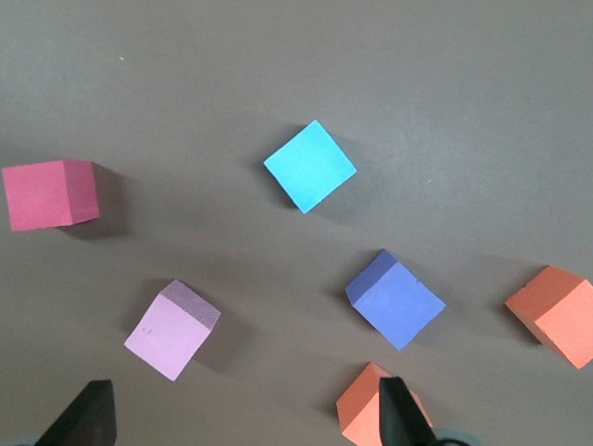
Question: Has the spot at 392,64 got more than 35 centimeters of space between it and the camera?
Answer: Yes

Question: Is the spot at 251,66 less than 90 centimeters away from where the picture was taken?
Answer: Yes

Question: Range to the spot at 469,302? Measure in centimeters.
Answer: ~46.9 centimeters

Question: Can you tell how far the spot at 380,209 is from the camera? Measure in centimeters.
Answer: ~45.9 centimeters

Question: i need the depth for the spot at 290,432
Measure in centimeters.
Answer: ~48.6 centimeters

